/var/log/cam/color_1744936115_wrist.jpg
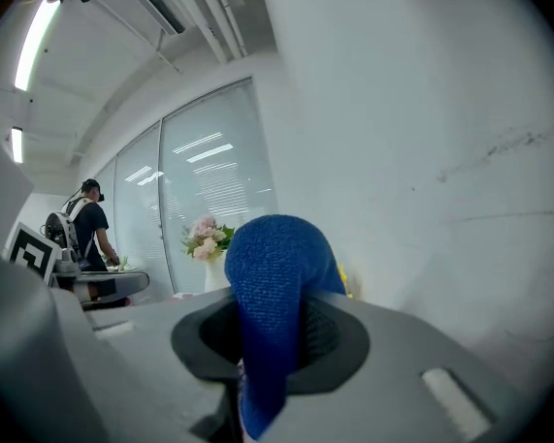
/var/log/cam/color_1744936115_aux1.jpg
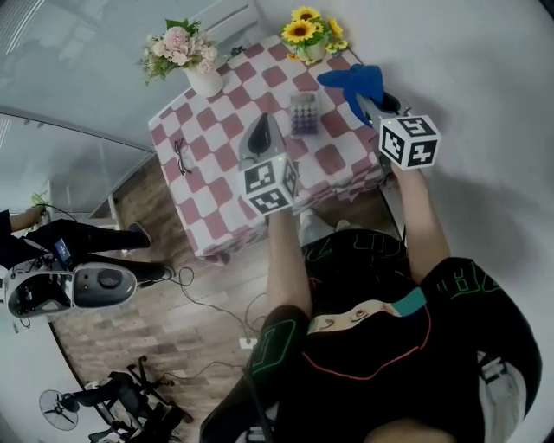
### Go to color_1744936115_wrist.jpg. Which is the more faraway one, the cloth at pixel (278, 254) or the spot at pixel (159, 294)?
the spot at pixel (159, 294)

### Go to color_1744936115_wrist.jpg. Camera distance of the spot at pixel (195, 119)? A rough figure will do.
1.08 meters

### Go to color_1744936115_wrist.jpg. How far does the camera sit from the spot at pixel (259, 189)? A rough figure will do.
1.00 meters

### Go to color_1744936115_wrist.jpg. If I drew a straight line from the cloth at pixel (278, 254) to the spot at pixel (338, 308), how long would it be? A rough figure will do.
0.04 meters

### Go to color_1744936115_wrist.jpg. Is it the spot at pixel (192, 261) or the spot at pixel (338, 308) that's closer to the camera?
the spot at pixel (338, 308)

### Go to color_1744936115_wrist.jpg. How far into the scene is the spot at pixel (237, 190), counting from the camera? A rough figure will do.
1.02 meters

